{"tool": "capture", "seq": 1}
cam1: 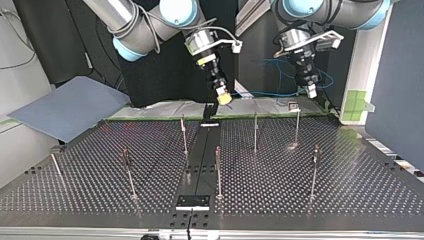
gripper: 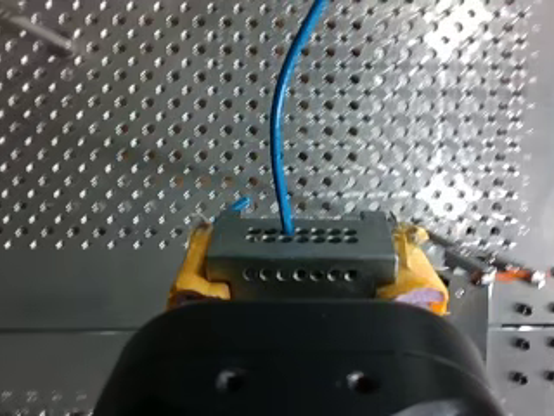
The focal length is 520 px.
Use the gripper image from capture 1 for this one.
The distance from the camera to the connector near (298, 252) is 11.8cm.
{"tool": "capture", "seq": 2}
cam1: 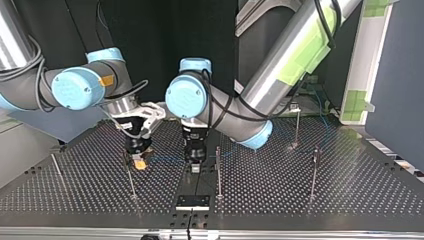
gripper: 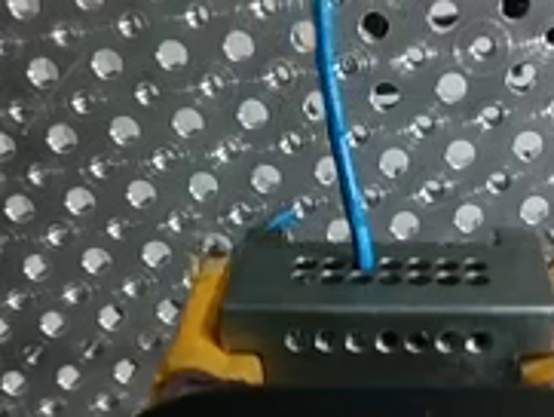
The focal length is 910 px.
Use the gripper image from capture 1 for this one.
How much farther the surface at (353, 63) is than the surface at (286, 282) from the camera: 28.5cm.
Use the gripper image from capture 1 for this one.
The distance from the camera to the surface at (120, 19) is 40.0cm.
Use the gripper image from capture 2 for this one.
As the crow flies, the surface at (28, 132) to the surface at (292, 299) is 19.4cm.
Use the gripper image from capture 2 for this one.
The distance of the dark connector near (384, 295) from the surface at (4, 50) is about 20.3cm.
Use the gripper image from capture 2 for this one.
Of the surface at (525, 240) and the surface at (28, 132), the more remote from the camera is the surface at (28, 132).
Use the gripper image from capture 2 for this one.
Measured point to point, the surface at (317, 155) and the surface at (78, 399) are 12.3cm apart.
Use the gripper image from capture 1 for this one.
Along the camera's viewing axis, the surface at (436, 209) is 41.9cm out.
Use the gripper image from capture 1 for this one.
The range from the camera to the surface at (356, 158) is 41.5cm.
